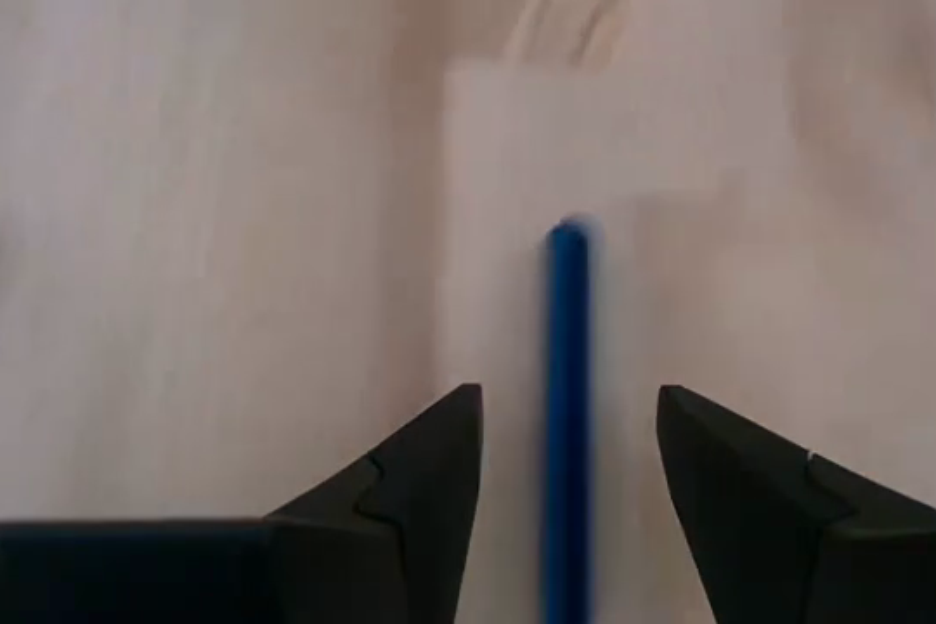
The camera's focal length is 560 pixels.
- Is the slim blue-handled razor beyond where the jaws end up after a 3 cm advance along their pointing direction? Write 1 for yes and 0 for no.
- 0
